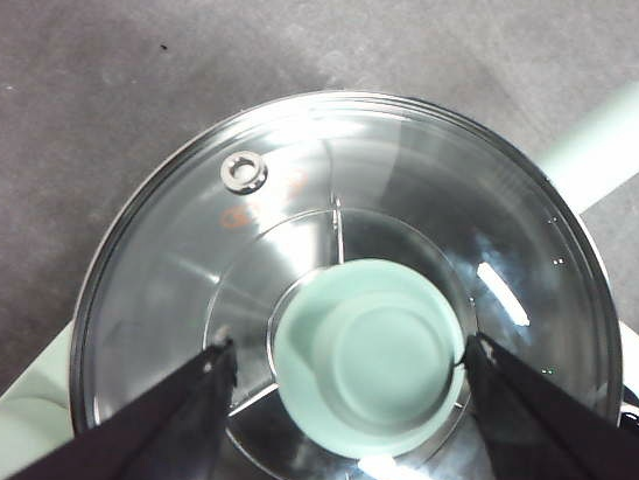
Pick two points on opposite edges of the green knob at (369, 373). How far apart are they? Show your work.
Physical span ≈ 4.7 cm
Opposite edges: (362, 260), (375, 456)
Span in pixels = sqrt((375 - 362)^2 + (456 - 260)^2) = 196 px
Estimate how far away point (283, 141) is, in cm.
16.1
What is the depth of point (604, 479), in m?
0.070
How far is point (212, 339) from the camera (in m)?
0.178
